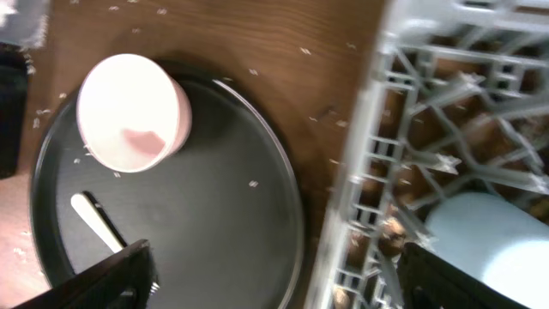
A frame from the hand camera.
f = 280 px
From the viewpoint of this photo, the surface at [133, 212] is thirty-four centimetres away.
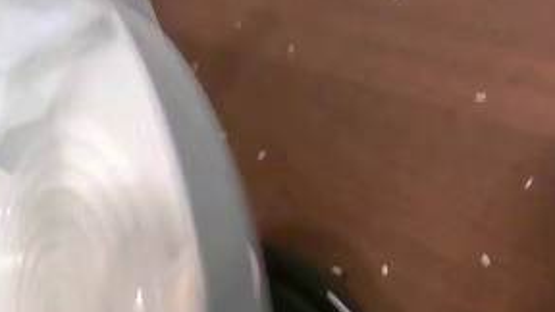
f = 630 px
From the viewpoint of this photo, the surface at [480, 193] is forty-two centimetres away.
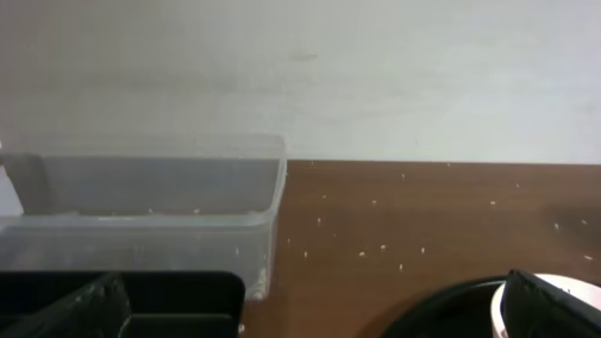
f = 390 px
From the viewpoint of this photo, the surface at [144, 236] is thirty-one centimetres away.
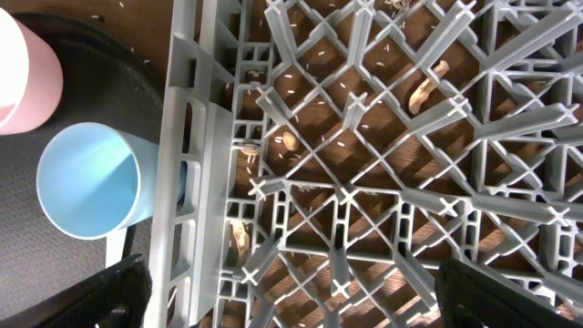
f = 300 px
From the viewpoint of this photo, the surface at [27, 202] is twenty-nine centimetres away.
